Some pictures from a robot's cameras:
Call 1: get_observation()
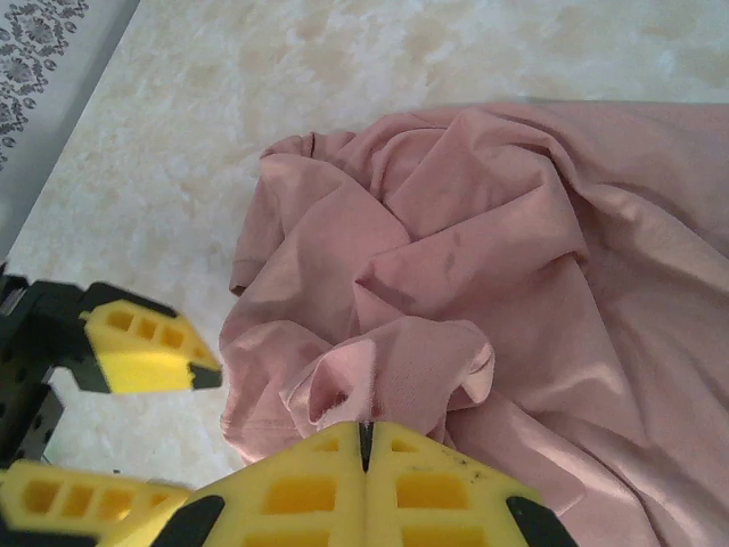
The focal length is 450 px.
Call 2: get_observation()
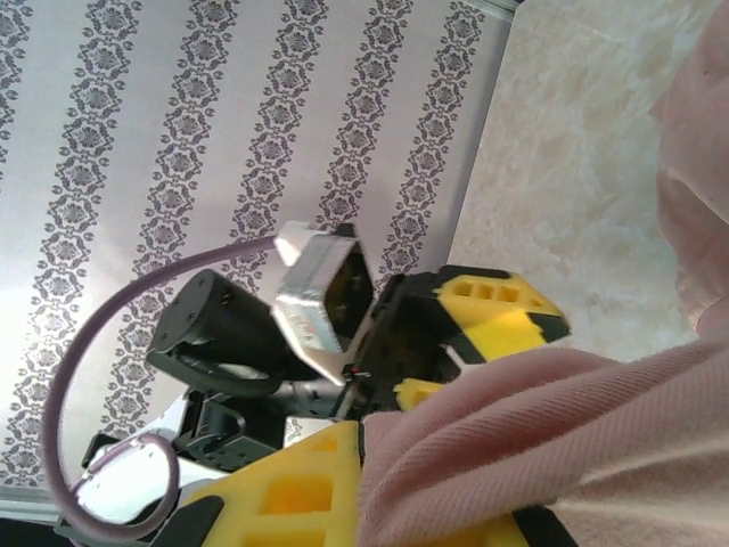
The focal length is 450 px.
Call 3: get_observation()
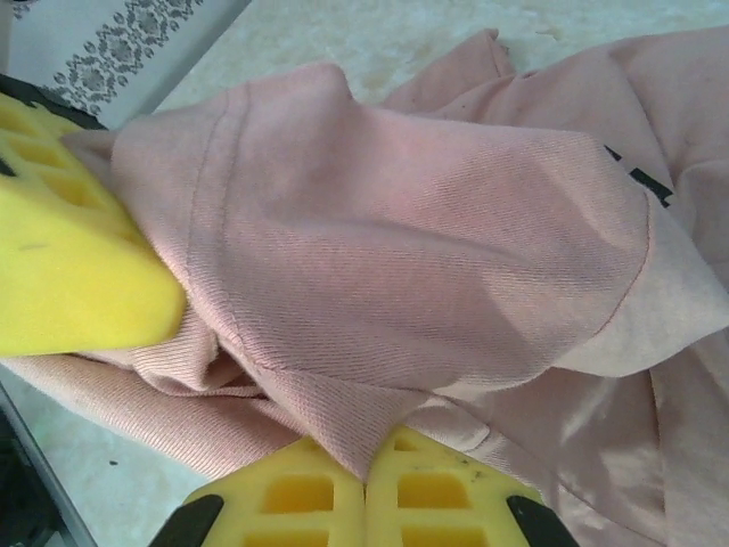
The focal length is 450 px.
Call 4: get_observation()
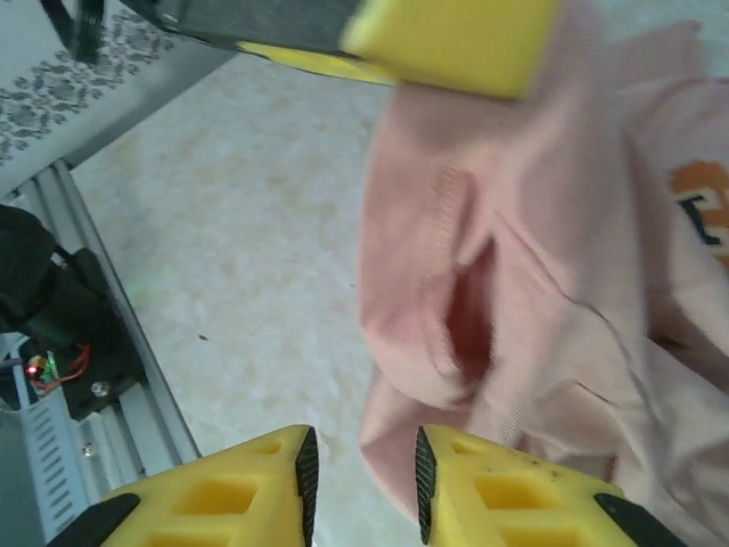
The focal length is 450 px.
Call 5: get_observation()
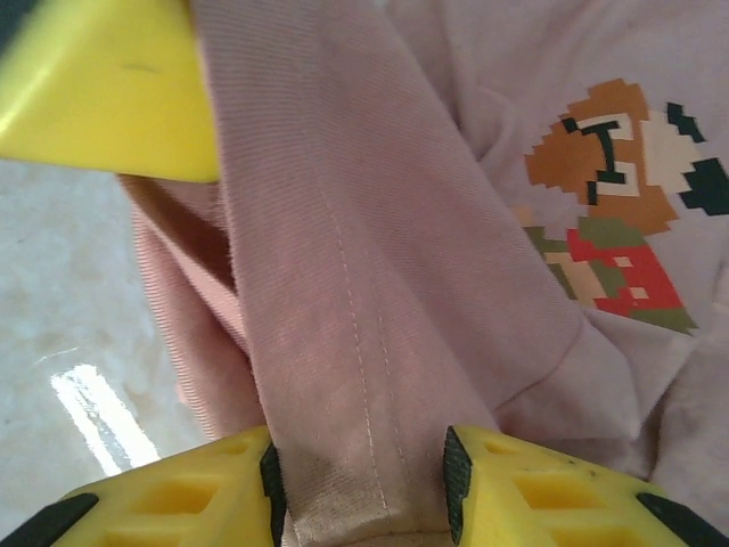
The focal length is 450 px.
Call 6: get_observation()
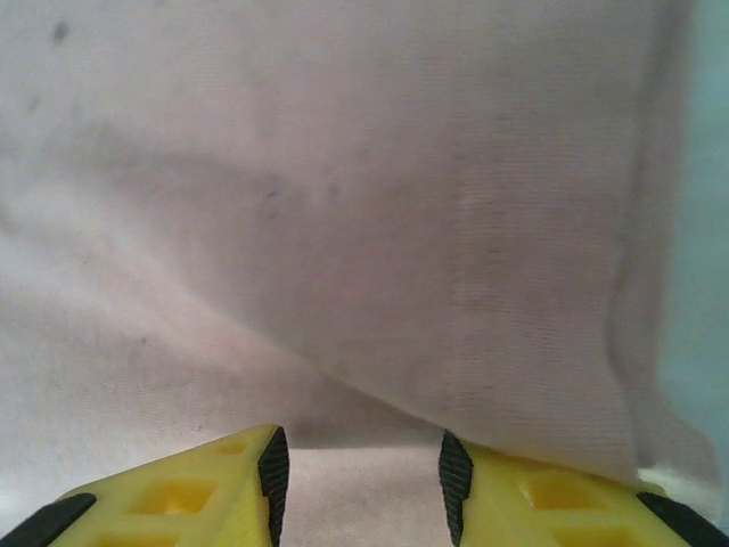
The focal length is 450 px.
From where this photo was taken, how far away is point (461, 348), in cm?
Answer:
8.6 cm
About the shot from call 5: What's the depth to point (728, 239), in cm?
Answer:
24.0 cm
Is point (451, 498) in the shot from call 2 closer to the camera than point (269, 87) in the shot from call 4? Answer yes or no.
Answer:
Yes
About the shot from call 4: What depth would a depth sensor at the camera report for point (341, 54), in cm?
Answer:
7.4 cm
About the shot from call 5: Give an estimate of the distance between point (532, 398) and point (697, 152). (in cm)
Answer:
20.9 cm
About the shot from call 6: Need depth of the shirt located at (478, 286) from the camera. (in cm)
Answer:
8.2 cm
